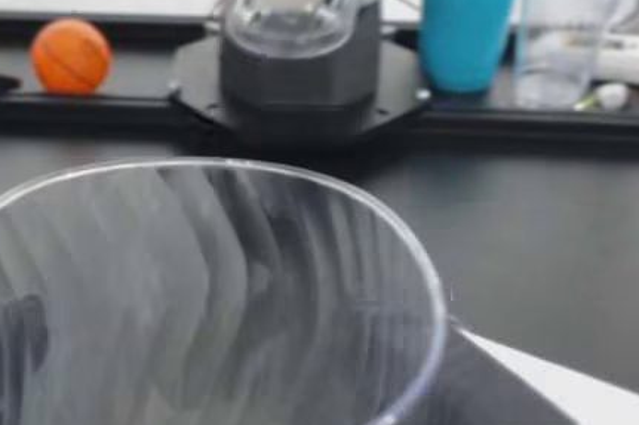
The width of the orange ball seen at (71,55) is 6.3 cm.
